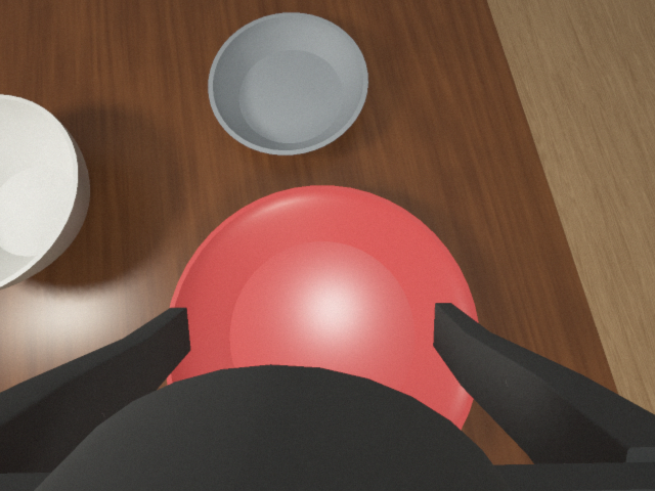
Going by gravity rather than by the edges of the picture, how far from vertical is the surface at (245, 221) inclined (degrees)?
about 53°
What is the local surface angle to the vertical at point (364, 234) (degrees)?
about 65°
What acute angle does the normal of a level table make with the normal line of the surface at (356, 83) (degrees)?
about 51°
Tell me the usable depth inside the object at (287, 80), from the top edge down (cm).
about 2 centimetres
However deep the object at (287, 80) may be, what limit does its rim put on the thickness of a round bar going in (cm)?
about 13 centimetres
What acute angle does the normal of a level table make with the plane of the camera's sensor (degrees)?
about 79°
